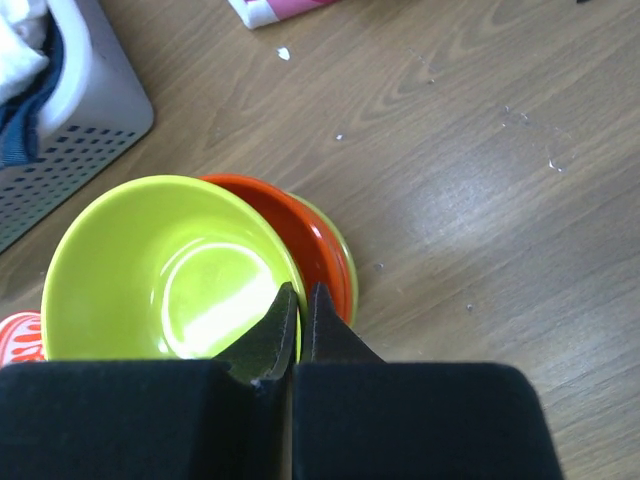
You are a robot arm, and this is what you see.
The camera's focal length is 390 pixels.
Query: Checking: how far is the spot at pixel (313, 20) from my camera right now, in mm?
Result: 268 millimetres from the camera.
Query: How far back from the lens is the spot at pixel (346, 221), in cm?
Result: Looks like 25.8 centimetres.
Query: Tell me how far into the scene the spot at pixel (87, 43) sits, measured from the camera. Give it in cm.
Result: Its depth is about 19.3 centimetres.
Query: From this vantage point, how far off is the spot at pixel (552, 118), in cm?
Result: Estimated at 22.4 centimetres.
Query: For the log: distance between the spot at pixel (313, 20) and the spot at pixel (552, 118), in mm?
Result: 167 millimetres or so.
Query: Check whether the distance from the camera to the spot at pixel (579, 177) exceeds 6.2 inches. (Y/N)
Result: Y
